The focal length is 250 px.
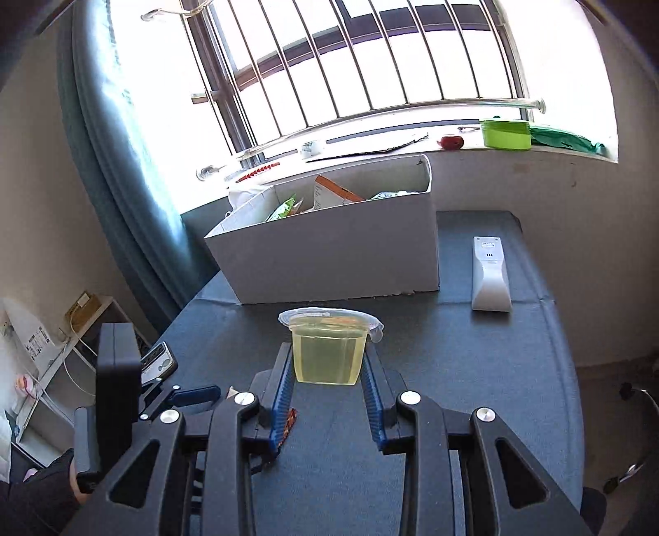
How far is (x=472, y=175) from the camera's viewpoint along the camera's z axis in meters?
0.37

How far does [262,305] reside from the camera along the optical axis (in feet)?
1.17

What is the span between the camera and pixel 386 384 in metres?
0.08

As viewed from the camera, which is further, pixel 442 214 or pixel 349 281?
pixel 442 214

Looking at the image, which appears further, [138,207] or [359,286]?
[138,207]

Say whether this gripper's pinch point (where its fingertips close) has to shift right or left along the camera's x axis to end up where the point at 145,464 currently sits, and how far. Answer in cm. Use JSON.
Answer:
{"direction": "left", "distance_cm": 5.1}

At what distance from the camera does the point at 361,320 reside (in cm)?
10.7

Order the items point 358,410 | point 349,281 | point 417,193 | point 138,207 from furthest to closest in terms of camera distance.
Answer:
point 138,207, point 349,281, point 417,193, point 358,410

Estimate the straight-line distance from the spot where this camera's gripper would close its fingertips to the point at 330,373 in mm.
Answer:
21

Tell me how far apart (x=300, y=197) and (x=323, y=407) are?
0.37 m

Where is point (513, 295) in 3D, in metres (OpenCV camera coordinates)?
(0.212, 0.010, 0.228)

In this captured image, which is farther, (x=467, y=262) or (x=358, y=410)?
(x=467, y=262)

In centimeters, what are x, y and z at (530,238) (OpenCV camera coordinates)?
(41.8, -9.6, 38.2)

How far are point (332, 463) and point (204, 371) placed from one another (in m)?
0.20

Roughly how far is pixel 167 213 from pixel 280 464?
2.313 ft

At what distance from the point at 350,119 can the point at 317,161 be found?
32.3 cm

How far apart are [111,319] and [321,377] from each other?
3.324 feet

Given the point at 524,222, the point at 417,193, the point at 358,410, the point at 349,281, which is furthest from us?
the point at 524,222

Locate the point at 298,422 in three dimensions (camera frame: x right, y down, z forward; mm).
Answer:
(-23, 120, 199)

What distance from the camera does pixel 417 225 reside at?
0.23 metres

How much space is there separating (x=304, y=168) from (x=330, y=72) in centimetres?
49.6

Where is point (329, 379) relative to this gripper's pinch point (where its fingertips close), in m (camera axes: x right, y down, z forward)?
(0.001, 0.006, -0.019)

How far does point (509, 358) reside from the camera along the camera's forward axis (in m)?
0.18

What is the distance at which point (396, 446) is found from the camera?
6.3 cm

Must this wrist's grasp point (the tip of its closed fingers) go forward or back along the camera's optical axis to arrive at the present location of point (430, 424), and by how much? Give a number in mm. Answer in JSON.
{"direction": "back", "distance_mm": 69}

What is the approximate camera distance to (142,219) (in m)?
0.56

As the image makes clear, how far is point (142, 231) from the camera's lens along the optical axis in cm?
58.5
